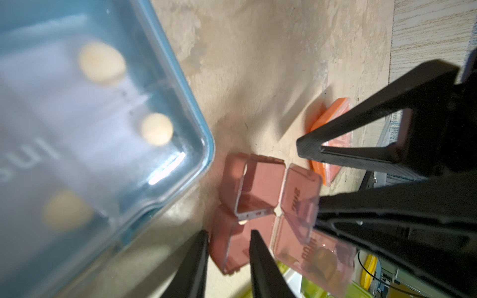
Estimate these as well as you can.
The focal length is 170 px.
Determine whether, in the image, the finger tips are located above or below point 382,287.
Above.
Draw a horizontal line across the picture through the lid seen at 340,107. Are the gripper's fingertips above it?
No.
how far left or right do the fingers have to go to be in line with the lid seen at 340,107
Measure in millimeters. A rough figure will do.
Right: 107 millimetres.
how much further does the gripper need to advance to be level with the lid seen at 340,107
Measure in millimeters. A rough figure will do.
About 97 millimetres.
